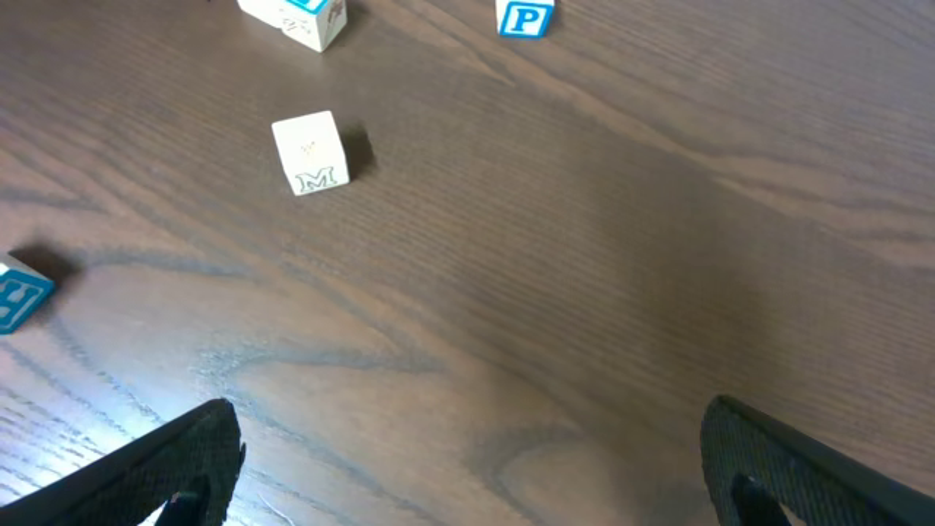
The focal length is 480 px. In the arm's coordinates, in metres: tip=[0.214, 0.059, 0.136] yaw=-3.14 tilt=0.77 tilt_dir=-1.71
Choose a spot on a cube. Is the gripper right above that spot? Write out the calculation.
Cube: pixel (27, 287)
Where the gripper would land: (422, 430)
Offset right in the picture ≈ -0.184 m
Offset up in the picture ≈ 0.058 m
Picture right, in the arm's axes = (cos(yaw), sin(yaw)) = (cos(-3.14), sin(-3.14)) = (-1.000, -0.002)
Picture up, in the arm's axes = (-sin(yaw), cos(yaw)) = (0.002, -1.000)
Move = offset right · picture right + offset up · picture up = -0.184 · (-1.000, -0.002) + 0.058 · (0.002, -1.000) = (0.184, -0.058) m
Goal = tip + move = (0.214, 0.059) + (0.184, -0.058) = (0.398, 0.001) m
Length of the move = √(0.184² + (-0.058)²) = 0.193 m
Lined up (within 0.02 m)? 0.193 ≥ 0.02, so no
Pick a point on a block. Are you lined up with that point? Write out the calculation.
Block: pixel (307, 136)
Where the gripper would land: (422, 430)
Offset right in the picture ≈ -0.066 m
Offset up in the picture ≈ 0.139 m
Picture right, in the arm's axes = (cos(yaw), sin(yaw)) = (cos(-3.14), sin(-3.14)) = (-1.000, -0.002)
Picture up, in the arm's axes = (-sin(yaw), cos(yaw)) = (0.002, -1.000)
Move = offset right · picture right + offset up · picture up = -0.066 · (-1.000, -0.002) + 0.139 · (0.002, -1.000) = (0.066, -0.139) m
Goal = tip + move = (0.214, 0.059) + (0.066, -0.139) = (0.280, -0.080) m
Length of the move = √(0.066² + (-0.139)²) = 0.154 m
Lined up (within 0.02 m)? 0.154 ≥ 0.02, so no
